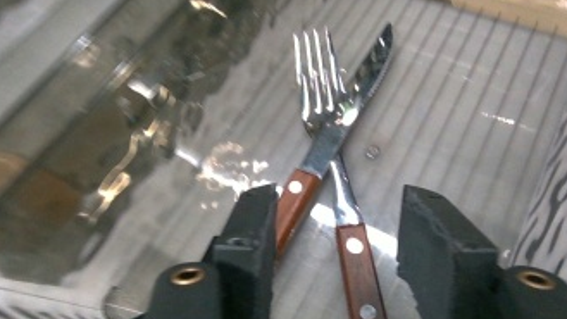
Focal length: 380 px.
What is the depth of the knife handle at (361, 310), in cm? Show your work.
Real span ~ 1.4 cm
Edge pixels: (349, 313), (383, 305)
Span in the image = sqrt((383 - 349)**2 + (313 - 305)**2) = 35 px
Depth = focal length * real span / span in the image = 380 * 1.4 / 35 = 15.2 cm
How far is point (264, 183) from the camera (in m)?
0.18
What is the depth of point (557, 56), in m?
0.20
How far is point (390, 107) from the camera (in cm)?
19.6
